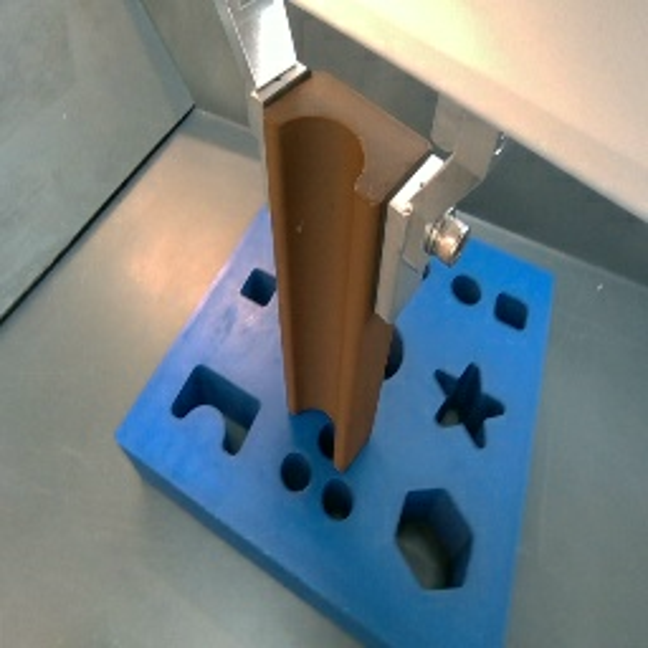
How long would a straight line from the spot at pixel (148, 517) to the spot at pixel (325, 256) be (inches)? 7.9
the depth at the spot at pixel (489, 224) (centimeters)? 38.6
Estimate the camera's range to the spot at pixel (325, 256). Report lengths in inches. 5.7
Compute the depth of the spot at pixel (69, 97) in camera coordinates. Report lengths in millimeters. 382
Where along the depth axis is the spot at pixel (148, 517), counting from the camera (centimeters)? 26.0
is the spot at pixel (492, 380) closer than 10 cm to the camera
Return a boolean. False
